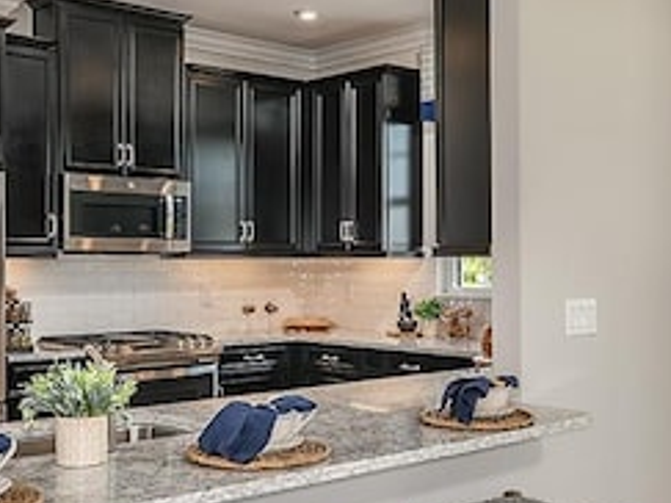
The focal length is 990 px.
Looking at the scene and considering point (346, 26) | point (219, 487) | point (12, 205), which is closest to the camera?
point (219, 487)

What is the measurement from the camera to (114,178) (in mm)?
5240

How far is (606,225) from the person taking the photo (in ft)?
11.0

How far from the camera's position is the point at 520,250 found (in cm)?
308

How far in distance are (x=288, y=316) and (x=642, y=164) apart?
3.51 meters

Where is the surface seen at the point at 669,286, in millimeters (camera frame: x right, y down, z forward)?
(1253, 129, 3644)

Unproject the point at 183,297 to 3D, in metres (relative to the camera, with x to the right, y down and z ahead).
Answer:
(-0.92, 0.28, 6.15)

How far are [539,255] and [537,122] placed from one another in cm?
42

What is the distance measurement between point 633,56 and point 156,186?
2806 millimetres

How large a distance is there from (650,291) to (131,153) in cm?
290

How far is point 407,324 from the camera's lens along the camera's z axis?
5.98 m

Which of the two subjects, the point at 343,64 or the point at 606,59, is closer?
the point at 606,59

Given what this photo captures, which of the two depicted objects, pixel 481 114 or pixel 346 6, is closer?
pixel 481 114

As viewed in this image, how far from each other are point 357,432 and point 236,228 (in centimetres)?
342

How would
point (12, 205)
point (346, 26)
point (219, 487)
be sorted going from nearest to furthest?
point (219, 487), point (12, 205), point (346, 26)

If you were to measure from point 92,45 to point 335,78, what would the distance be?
4.94 ft

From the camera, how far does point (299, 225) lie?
610 cm

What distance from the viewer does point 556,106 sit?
3.19 metres

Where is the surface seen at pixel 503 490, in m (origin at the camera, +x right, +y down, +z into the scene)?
(0.53, 0.75, 3.08)

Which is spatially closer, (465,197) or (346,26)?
(465,197)

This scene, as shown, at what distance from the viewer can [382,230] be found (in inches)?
229

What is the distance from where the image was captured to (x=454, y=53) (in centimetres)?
352

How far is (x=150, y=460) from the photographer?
2307 mm
